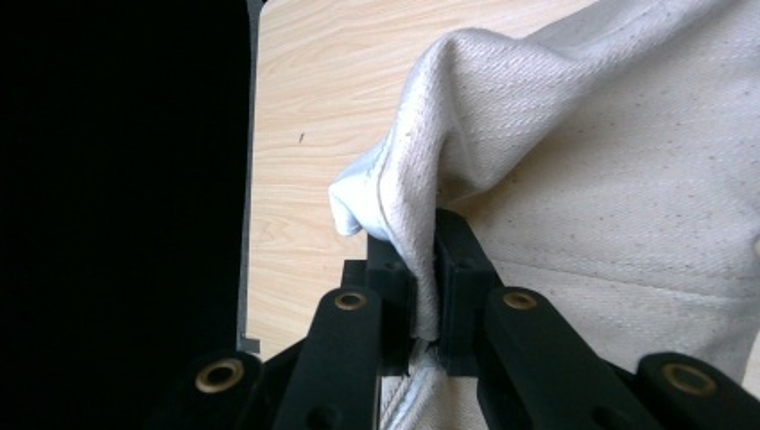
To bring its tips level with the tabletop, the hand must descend 27.5 centimetres.
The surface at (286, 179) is 0.0 centimetres above the tabletop.
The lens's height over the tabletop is 37.1 centimetres.
